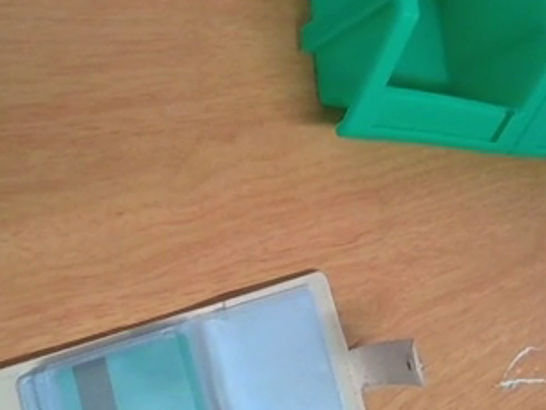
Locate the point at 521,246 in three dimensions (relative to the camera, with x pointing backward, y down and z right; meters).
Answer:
(-0.431, 0.026, 0.155)

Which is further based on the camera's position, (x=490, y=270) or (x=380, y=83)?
(x=490, y=270)

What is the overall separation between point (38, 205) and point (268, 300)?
105 millimetres

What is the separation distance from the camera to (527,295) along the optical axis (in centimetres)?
42.4

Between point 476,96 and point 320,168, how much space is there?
0.112m

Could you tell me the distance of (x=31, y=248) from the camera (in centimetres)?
27.0

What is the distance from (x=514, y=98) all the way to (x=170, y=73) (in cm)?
18.5

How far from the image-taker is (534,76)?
0.365 meters

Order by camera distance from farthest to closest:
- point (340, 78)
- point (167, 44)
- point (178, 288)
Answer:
point (340, 78), point (167, 44), point (178, 288)

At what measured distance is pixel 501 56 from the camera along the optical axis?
1.265 ft

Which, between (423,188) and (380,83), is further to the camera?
(423,188)

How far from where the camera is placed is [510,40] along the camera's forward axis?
381 mm

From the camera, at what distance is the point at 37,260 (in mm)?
270

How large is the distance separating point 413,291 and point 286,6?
16.3 cm

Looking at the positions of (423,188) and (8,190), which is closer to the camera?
(8,190)

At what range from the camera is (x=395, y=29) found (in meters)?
0.300

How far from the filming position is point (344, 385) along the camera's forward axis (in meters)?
0.329

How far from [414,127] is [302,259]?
0.087 m

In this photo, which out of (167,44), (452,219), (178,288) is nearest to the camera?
(178,288)

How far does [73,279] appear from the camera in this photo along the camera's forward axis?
10.87 inches

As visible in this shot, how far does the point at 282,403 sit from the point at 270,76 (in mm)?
155

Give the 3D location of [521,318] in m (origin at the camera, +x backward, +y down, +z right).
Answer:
(-0.418, 0.069, 0.150)

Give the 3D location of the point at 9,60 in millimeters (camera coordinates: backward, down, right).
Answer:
(-280, -56, -102)
